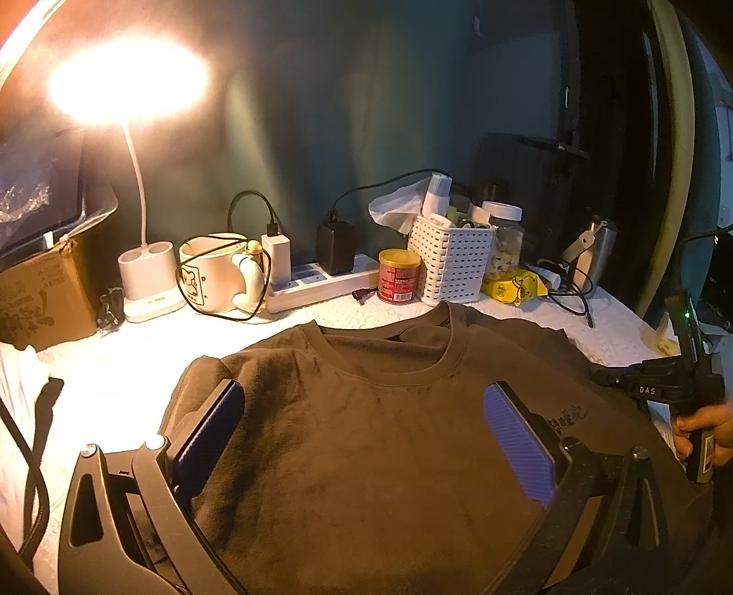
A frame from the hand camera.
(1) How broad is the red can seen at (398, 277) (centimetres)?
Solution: Roughly 5.4 centimetres.
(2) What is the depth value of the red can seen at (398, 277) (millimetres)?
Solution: It's 366 millimetres away.
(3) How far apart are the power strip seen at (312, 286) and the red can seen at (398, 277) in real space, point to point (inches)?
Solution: Around 4.5 inches.
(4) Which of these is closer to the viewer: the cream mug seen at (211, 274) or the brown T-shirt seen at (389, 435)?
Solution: I'd say the brown T-shirt.
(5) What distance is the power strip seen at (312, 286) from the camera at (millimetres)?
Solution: I'd estimate 362 millimetres.
